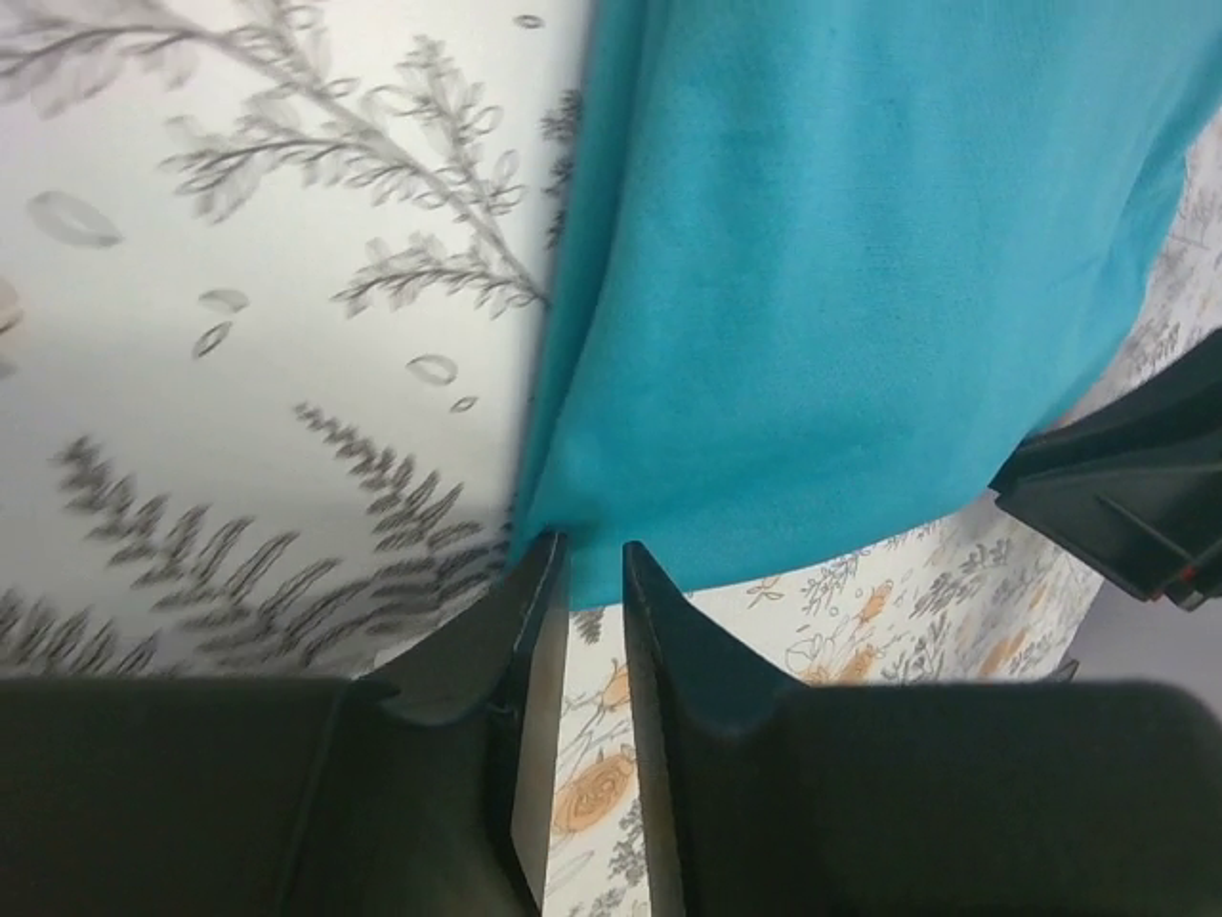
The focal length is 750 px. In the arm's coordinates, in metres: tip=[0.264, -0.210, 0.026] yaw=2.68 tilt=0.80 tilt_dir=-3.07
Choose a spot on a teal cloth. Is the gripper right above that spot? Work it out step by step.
Teal cloth: pixel (867, 228)
Where the gripper would land: (586, 554)
Offset right in the picture ≈ 0.056 m
Offset up in the picture ≈ 0.059 m
Picture right, in the arm's axes = (cos(yaw), sin(yaw)) = (cos(2.68), sin(2.68)) = (-0.895, 0.445)
Picture up, in the arm's axes = (-sin(yaw), cos(yaw)) = (-0.445, -0.895)
Move = offset right × picture right + offset up × picture up = 0.056 × (-0.895, 0.445) + 0.059 × (-0.445, -0.895) = (-0.076, -0.028) m
New position = tip + move = (0.264, -0.210) + (-0.076, -0.028) = (0.188, -0.238) m
Distance to move = √((-0.076)² + (-0.028)²) = 0.081 m
Lined up (within 0.02 m)? 0.081 ≥ 0.02, so no
